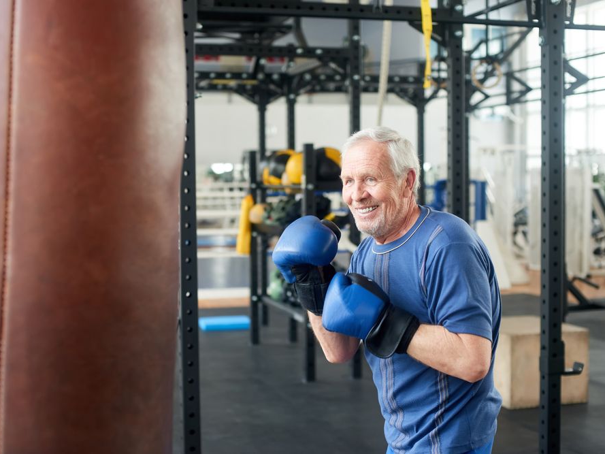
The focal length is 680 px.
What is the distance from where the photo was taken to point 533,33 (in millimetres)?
18789

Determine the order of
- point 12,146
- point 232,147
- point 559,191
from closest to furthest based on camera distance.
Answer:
point 12,146 < point 559,191 < point 232,147

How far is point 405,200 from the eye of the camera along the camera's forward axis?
5.82ft

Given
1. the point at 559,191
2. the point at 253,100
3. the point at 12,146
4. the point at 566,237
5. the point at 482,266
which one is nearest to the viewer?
the point at 12,146

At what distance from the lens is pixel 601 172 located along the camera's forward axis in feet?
41.9

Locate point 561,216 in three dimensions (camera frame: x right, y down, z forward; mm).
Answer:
(1101, -43, 2903)

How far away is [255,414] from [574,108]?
16.2 metres

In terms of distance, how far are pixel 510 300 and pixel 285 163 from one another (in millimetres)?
4127

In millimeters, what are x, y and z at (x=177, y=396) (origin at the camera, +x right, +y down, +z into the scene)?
(-869, 1176, 4718)

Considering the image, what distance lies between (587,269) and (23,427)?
33.2ft

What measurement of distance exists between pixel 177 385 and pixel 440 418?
3.43 m

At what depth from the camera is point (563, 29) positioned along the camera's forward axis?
2956 mm

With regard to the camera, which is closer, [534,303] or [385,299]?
[385,299]

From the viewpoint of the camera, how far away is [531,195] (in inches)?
426

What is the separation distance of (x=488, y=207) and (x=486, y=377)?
34.4 ft

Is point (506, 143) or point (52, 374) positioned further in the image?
point (506, 143)

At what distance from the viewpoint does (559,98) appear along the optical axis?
2946mm

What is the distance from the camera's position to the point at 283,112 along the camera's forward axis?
19107 millimetres

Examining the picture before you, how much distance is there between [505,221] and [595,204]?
1.44 meters

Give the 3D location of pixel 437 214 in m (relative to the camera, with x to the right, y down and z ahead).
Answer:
(0.34, -0.03, 1.72)

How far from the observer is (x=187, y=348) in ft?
8.00

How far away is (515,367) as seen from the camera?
431cm

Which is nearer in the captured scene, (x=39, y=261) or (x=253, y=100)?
(x=39, y=261)
